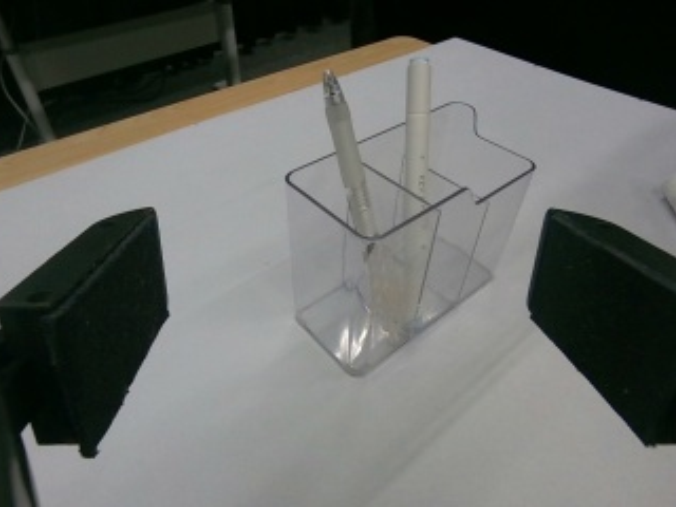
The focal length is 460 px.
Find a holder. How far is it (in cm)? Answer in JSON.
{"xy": [381, 282], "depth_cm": 20.5}
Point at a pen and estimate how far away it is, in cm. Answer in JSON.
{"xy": [339, 113], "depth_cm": 21.6}
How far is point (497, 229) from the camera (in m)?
0.26
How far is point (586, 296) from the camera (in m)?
0.09
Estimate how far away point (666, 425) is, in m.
0.07
